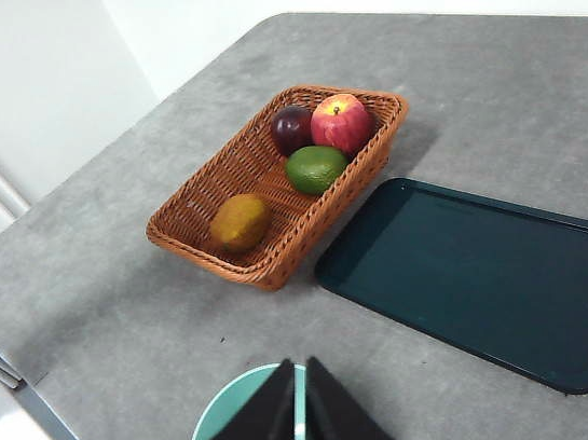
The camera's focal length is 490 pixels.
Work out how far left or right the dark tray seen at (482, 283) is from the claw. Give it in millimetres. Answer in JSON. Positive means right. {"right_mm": 163}
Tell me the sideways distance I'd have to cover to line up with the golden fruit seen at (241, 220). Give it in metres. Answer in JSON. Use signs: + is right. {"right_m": -0.06}
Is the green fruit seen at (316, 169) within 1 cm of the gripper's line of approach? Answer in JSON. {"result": false}
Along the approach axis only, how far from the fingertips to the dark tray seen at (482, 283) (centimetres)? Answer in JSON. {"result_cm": 29}
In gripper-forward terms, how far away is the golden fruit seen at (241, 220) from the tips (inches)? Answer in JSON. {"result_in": 15}
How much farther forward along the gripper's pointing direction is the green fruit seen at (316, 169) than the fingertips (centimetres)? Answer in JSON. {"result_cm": 41}
